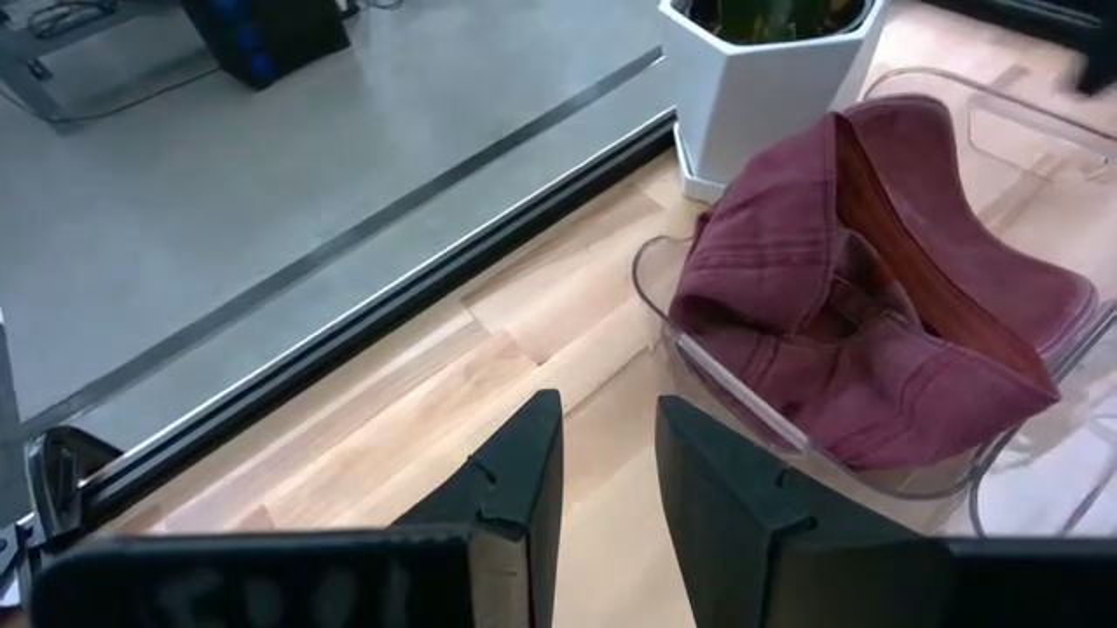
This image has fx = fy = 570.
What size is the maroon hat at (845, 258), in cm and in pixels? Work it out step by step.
Real span ≈ 15.9 cm
Opposite edges: (760, 155), (994, 437)
Span in the image = sqrt((994 - 760)^2 + (437 - 155)^2) = 366 px
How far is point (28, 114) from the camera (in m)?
2.671
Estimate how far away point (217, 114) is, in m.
2.448
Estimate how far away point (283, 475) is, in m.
0.360
